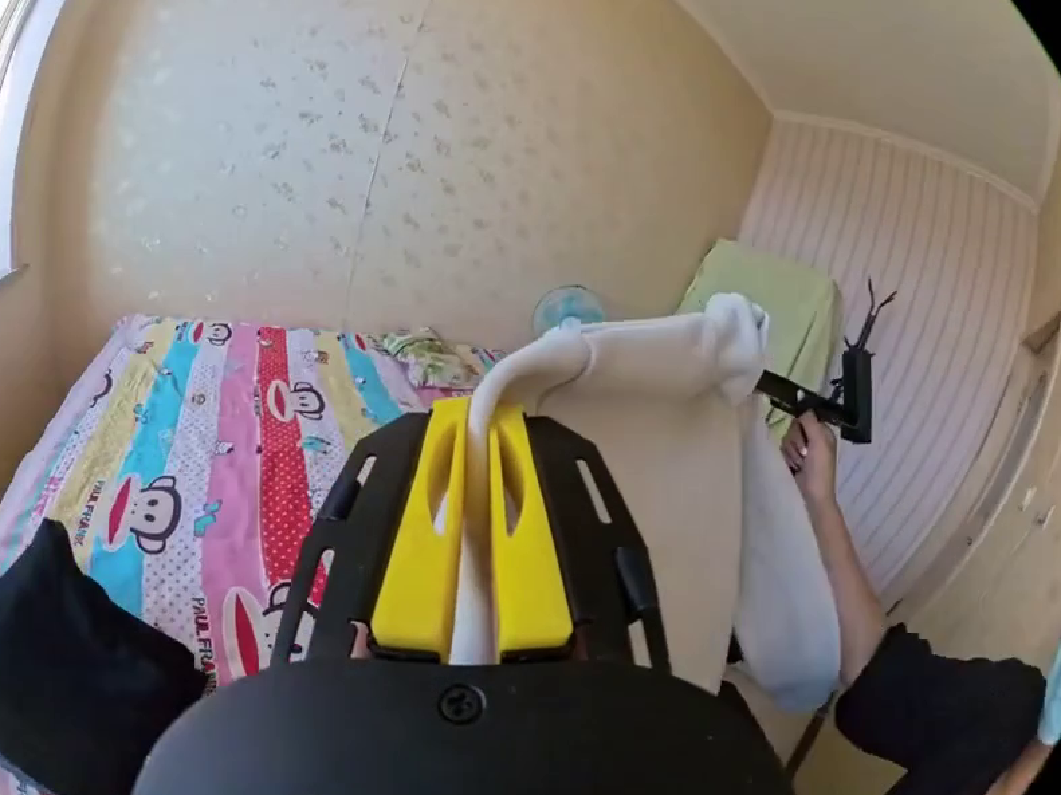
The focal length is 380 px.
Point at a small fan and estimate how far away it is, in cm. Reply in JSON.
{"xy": [565, 304], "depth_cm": 161.4}
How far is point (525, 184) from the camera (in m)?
1.47
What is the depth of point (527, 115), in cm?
128.9
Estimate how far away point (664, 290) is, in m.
2.20
